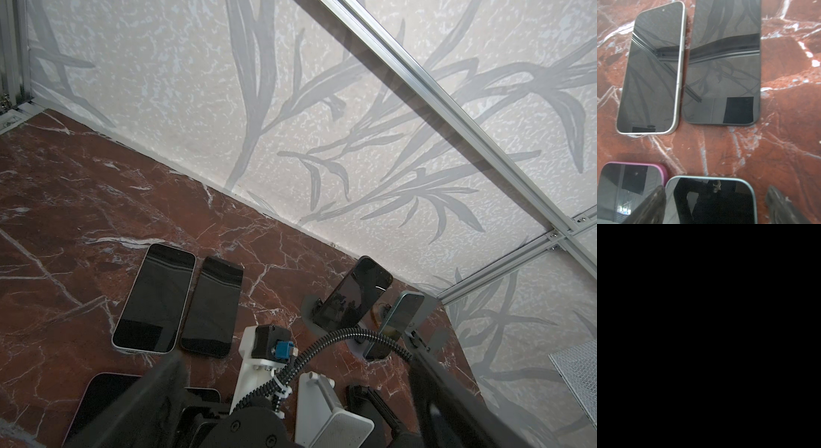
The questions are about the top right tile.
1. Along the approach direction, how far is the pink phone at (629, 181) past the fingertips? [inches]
approximately 0.8 in
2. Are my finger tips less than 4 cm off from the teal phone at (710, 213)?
yes
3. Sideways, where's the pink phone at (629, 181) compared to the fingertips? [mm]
75 mm to the left
